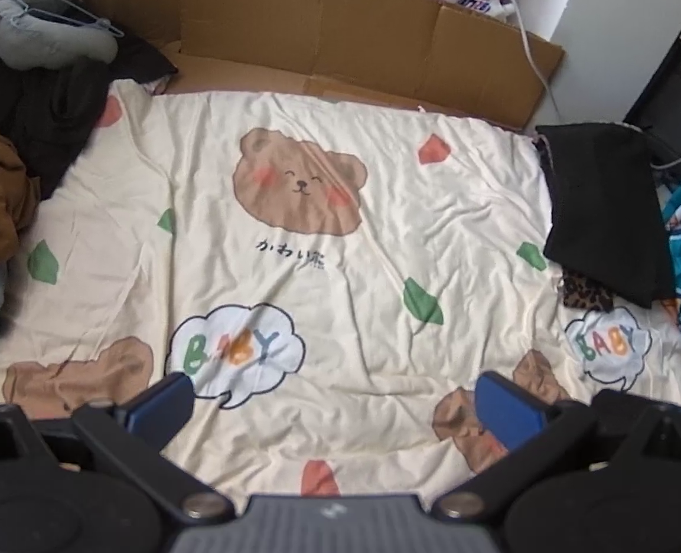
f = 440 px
* **bear-print sheet position in the image:** (x=350, y=235)
